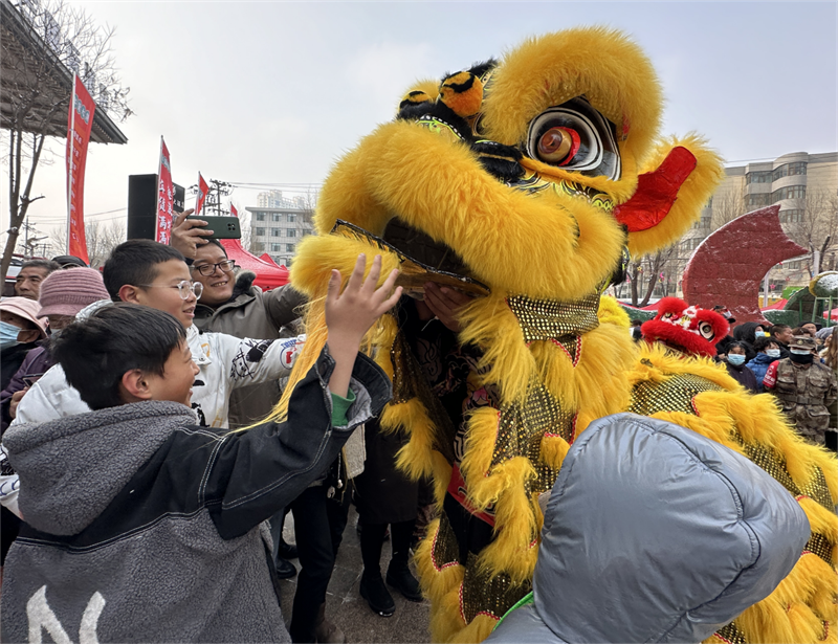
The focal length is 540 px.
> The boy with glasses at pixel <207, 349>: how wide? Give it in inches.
around 16.2 in
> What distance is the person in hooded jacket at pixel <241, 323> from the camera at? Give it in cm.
around 165.9 cm
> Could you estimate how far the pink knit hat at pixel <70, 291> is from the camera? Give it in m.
around 1.553 m
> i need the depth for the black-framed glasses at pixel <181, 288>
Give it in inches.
around 47.9 in
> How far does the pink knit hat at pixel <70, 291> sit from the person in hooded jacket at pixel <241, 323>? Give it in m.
around 0.479 m
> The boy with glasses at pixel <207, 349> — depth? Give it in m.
around 1.275 m
